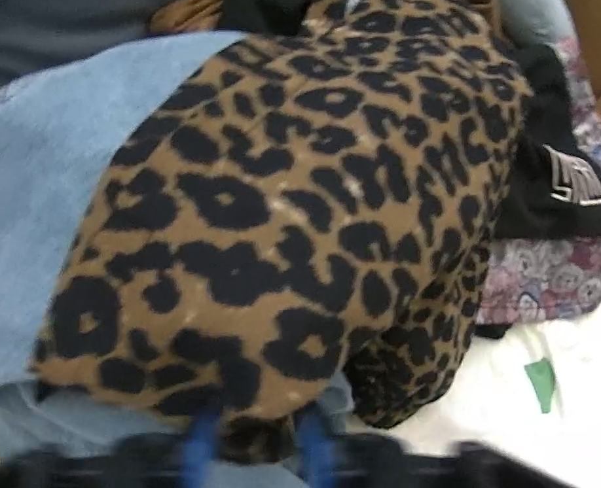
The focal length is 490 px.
range to the spot at [47, 112] ... 17.3 centimetres
the spot at [445, 404] camera distance ... 37.8 centimetres
the spot at [560, 208] distance from lens ... 35.6 centimetres
viewer distance to the spot at [378, 273] ... 16.7 centimetres
